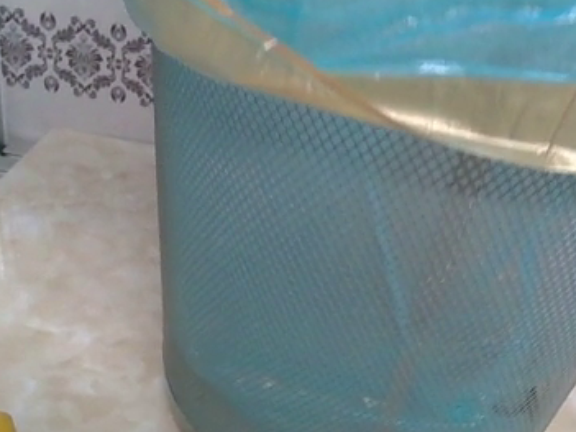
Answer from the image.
Give the depth of the surface at (260,408) relative to the camera.
Close to 10.5 inches.

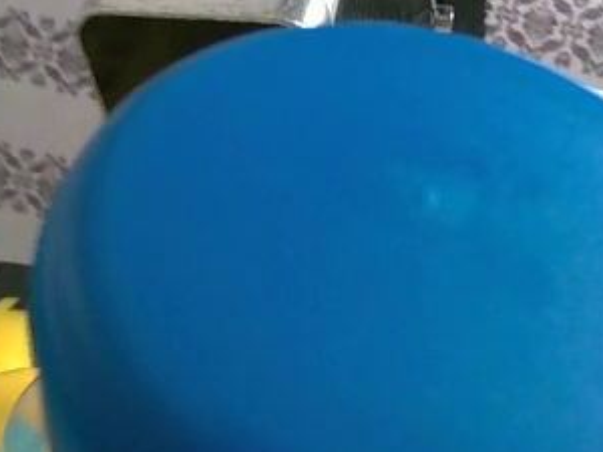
Give the depth of the surface at (19,63) relative to the camera.
Close to 29.4 inches.

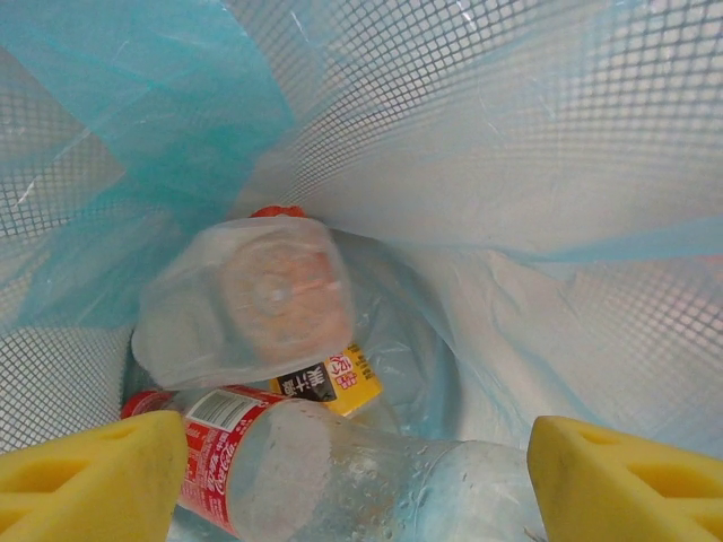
Give the depth of the surface at (221,504) relative to the camera.
Close to 6.9 inches.

